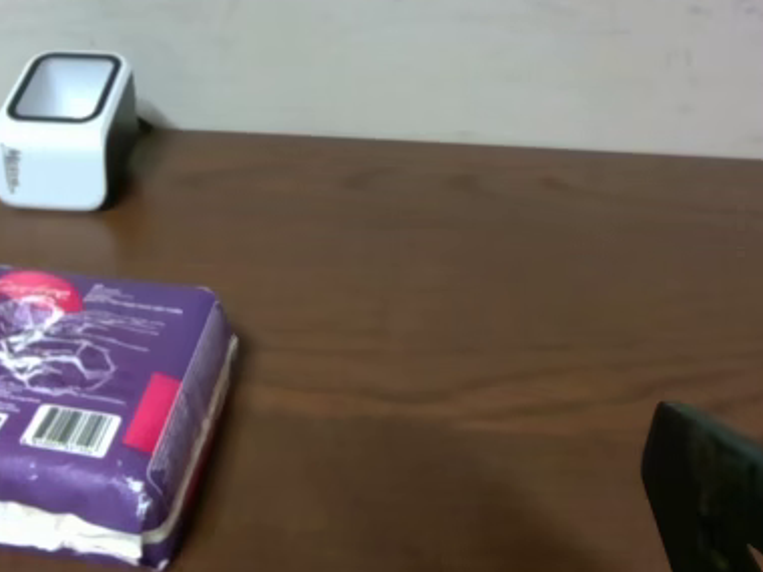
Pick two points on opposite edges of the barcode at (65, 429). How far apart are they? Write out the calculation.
Physical size ≈ 3.0 cm
Edge pixels: (30, 423), (111, 437)
Size in the image = √((111 − 30)² + (437 − 423)²) = 82 px
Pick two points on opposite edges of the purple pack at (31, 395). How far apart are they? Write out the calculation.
Physical size ≈ 11.8 cm
Edge pixels: (9, 543), (50, 274)
Size in the image = √((50 − 9)² + (543 − 274)²) = 272 px
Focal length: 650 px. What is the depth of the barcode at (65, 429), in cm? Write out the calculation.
Depth = focal length × physical size / size in the image = 650 × 3.0 / 82 = 23.8 cm
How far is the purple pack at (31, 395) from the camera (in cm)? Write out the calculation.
Depth = focal length × physical size / size in the image = 650 × 11.8 / 272 = 28.2 cm
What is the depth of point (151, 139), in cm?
59.0
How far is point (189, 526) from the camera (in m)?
0.27
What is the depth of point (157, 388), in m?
0.26
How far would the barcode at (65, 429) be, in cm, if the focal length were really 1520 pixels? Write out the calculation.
Depth = focal length × physical size / size in the image = 1520 × 3.0 / 82 = 55.6 cm
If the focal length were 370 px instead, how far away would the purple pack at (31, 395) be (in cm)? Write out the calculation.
Depth = focal length × physical size / size in the image = 370 × 11.8 / 272 = 16.1 cm
